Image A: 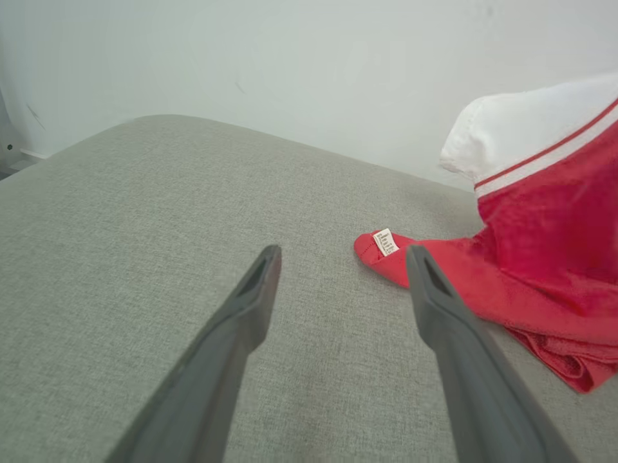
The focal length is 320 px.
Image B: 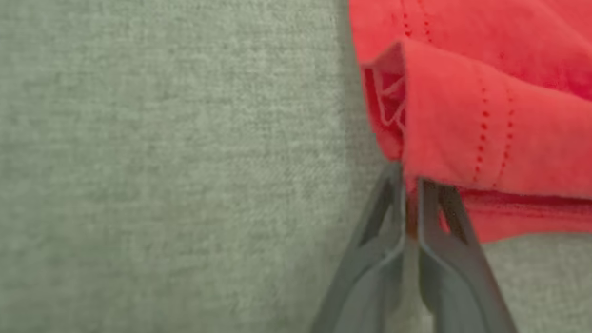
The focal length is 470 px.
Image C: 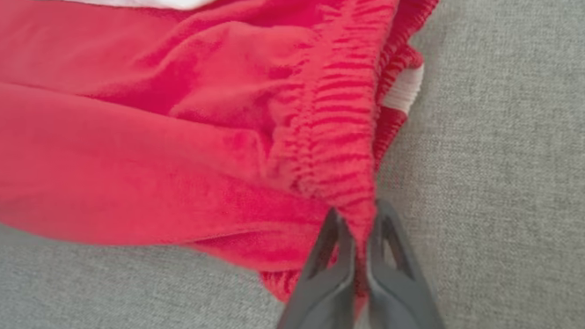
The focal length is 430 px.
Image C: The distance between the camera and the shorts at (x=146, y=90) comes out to 0.172 meters.
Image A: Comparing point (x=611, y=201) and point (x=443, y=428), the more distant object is point (x=611, y=201).
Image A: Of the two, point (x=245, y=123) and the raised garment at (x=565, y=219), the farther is point (x=245, y=123).
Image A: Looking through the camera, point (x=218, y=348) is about 0.071 meters away.
